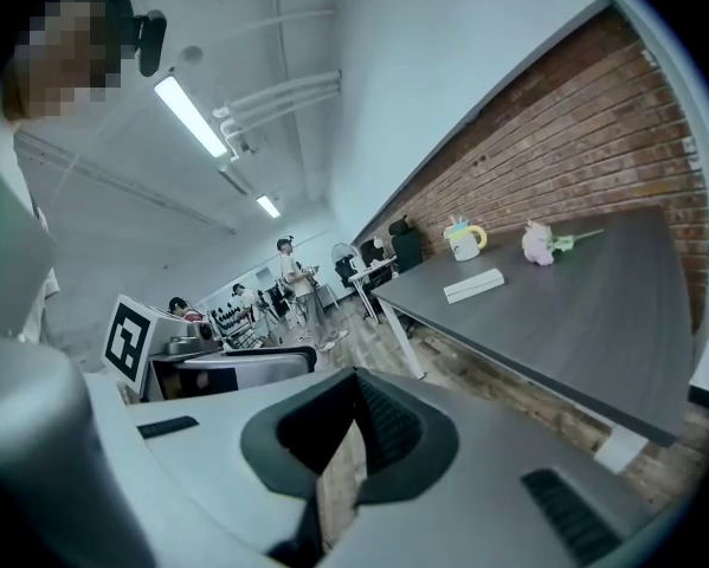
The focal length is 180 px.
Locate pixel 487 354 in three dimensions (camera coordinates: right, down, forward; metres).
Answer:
(0.235, 0.126, 0.263)

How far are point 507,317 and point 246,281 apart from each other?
547.1cm

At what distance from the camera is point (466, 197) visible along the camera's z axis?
1.084 metres

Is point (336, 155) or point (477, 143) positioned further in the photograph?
point (336, 155)

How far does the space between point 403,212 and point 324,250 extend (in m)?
3.145

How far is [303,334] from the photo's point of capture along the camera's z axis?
3.667m

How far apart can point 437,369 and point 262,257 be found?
487.4 cm

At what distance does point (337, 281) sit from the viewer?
16.035ft

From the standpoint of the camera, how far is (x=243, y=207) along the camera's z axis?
3604 mm

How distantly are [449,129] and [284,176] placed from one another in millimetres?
3319

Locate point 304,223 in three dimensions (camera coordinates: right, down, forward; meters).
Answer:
(-1.380, -1.693, 4.715)

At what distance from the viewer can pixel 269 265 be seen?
4.656 meters

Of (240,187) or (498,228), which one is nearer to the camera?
(498,228)

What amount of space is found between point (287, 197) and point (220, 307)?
140.22 inches

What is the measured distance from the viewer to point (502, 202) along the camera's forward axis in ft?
2.779

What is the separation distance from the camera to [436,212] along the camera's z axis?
1480mm

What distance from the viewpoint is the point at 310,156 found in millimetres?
2815

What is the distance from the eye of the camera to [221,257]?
171.92 inches

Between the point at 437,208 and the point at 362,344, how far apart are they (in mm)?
1683

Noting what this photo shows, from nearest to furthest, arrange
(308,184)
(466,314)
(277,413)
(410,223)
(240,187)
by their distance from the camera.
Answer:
1. (277,413)
2. (466,314)
3. (410,223)
4. (240,187)
5. (308,184)

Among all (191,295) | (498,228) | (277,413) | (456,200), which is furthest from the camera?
(191,295)

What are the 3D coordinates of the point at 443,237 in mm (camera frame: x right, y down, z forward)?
(840, -442, 1561)

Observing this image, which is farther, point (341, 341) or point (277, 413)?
point (341, 341)
